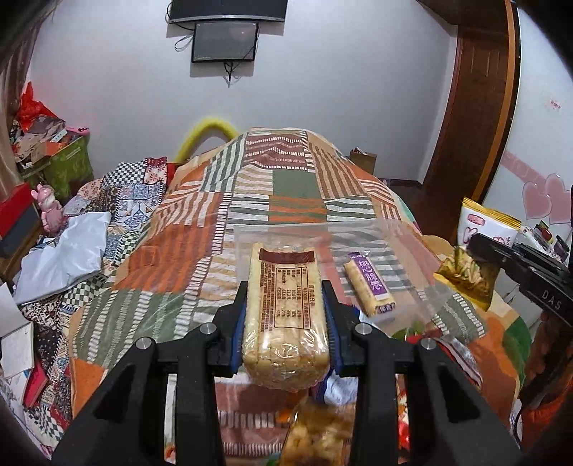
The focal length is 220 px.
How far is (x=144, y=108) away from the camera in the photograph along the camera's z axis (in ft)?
3.538

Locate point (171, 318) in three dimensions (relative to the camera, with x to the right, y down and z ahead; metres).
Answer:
(-0.142, 0.106, 0.227)

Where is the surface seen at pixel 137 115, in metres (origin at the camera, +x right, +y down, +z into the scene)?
(-1.024, -0.789, 1.088)

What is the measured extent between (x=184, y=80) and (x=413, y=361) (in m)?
1.600

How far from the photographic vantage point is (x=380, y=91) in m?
1.436

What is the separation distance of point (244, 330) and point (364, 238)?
365mm

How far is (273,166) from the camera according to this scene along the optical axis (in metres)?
0.547

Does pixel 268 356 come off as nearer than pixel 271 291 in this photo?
Yes

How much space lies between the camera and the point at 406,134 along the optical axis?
176.6 centimetres

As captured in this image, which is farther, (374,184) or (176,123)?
(176,123)

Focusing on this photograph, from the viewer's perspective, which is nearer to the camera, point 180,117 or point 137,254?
point 137,254

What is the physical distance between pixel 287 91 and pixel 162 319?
5.059ft

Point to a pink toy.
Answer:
(48,208)

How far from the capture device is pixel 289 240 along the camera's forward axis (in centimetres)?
37.2

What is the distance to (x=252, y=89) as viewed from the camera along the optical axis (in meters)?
1.247

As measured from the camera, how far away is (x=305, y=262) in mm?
124

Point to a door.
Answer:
(473, 108)

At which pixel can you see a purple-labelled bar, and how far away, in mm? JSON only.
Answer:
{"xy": [371, 285], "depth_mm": 271}

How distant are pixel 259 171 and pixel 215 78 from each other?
110.8 centimetres

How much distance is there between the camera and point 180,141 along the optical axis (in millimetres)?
1324

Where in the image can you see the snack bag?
[487,229]

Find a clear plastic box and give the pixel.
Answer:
(412, 265)
